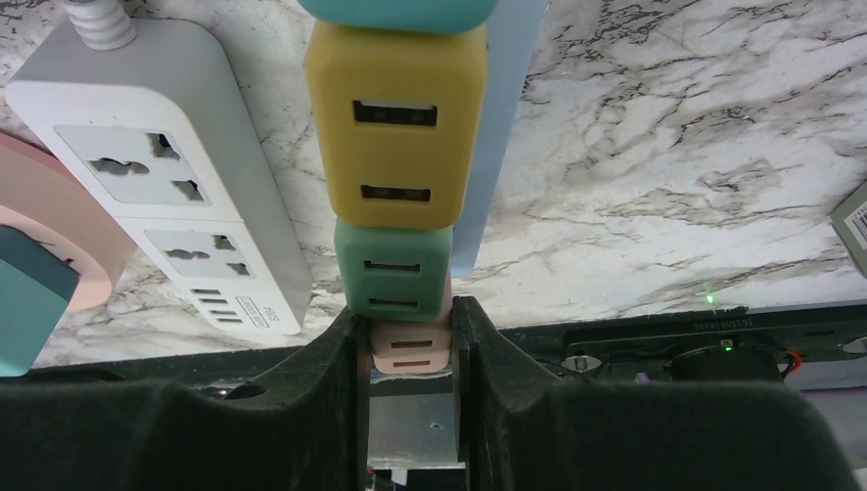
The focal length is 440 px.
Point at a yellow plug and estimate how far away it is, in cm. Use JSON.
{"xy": [397, 123], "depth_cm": 6.9}
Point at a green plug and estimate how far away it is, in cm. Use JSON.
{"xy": [394, 277], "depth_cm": 10.3}
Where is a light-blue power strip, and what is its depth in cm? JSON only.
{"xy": [505, 134], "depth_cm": 12.6}
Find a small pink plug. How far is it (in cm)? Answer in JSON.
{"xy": [412, 349], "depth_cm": 13.3}
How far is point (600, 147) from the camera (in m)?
0.165
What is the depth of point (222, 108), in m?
0.136
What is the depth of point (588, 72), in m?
0.140
